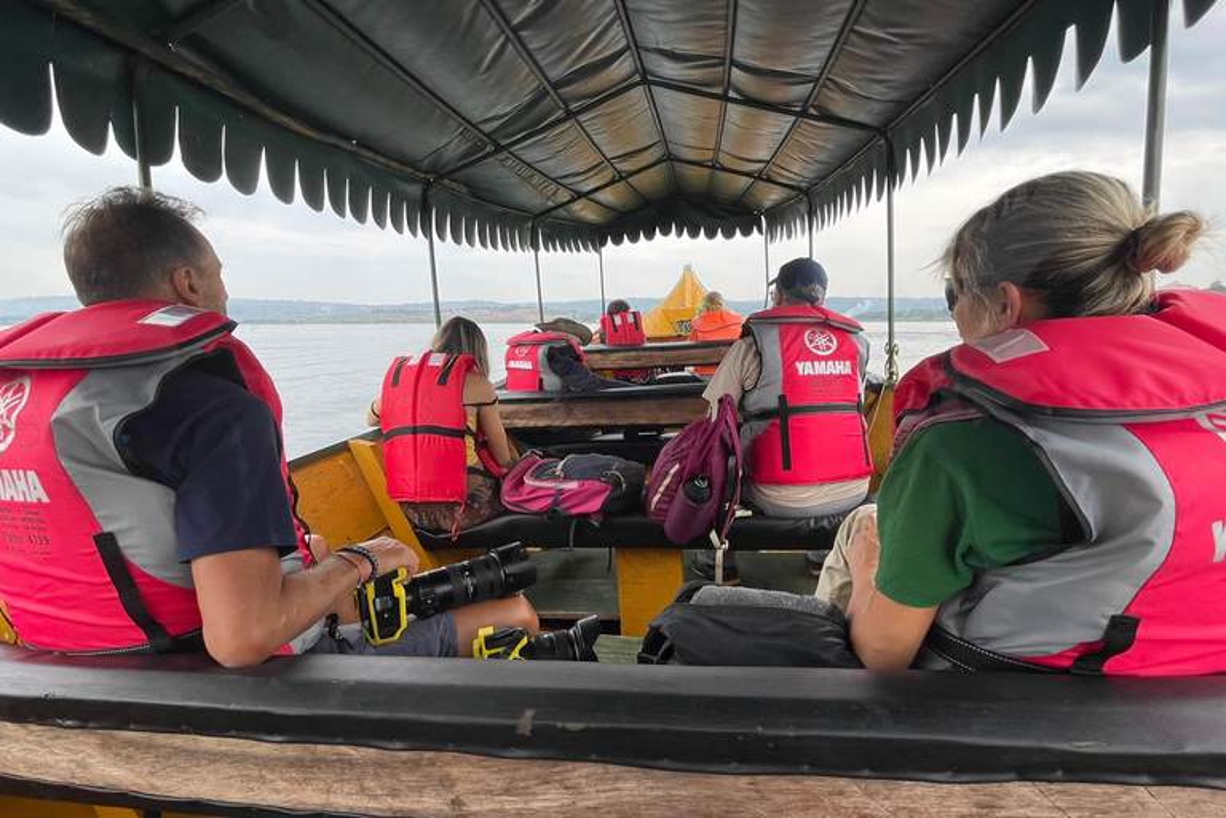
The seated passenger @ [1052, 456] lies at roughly 3 feet from the camera.
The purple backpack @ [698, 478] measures 1 foot across.
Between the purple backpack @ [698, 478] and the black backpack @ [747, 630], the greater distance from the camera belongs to the purple backpack.
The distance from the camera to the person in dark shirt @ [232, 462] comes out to 4 feet.
